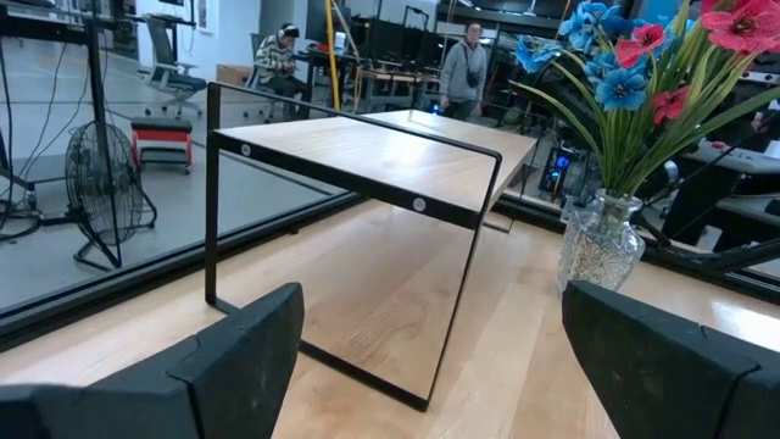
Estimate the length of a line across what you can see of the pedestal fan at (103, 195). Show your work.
Physical size ≈ 32.7 cm
Endpoints: (68, 199), (142, 191)
Apparent size = √((142 - 68)² + (199 - 191)²) = 74 px
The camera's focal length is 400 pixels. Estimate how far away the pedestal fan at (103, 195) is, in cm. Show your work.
Depth = focal length · physical size / apparent size = 400 · 32.7 / 74 = 176.8 cm
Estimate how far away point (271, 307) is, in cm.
8.8
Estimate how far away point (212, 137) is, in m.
0.285
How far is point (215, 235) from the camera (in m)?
0.320
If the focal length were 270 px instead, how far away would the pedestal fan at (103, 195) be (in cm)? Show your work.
Depth = focal length · physical size / apparent size = 270 · 32.7 / 74 = 119.3 cm
